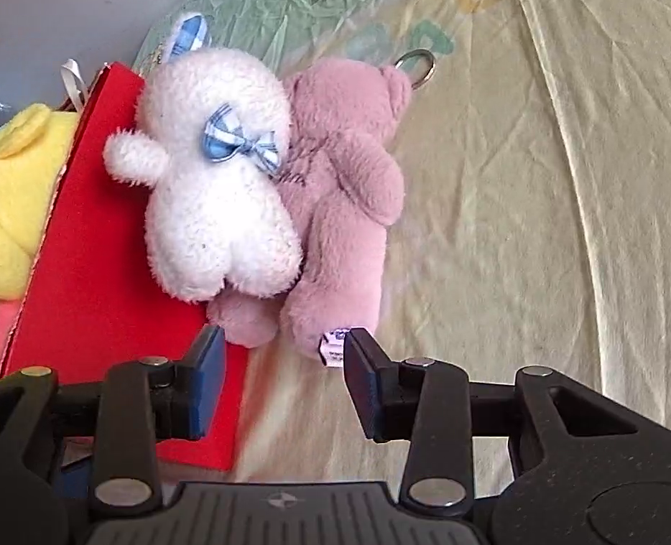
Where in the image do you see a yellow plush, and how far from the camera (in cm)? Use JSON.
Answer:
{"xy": [9, 185], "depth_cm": 21.2}

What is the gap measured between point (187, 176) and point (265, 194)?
34mm

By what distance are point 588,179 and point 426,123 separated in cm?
9.7

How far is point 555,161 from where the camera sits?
20.7cm

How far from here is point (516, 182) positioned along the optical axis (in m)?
0.217

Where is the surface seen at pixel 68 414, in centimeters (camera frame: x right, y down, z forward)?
(-4.5, 2.6, 8.3)

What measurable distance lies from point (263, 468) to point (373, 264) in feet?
0.372

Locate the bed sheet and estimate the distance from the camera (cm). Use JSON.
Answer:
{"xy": [641, 169], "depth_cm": 17.8}

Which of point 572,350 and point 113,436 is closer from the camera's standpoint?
point 113,436

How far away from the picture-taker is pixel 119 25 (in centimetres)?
72.1

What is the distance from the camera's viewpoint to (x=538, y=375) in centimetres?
9.2

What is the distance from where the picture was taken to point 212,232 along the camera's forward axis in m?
0.207

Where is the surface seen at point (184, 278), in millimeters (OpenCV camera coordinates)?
(-58, 3, 203)

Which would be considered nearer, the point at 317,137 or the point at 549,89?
the point at 549,89

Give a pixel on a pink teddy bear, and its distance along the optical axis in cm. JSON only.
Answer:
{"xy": [340, 199], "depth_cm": 23.6}

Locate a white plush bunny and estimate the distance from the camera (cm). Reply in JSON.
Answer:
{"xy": [218, 185], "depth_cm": 21.3}

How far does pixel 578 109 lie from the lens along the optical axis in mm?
206

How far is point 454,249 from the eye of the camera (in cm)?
22.6

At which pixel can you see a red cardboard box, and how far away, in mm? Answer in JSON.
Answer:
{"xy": [110, 284], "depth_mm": 233}

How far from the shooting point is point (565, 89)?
213 millimetres

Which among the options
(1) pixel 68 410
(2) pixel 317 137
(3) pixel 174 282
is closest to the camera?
(1) pixel 68 410

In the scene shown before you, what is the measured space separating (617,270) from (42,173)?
0.811ft
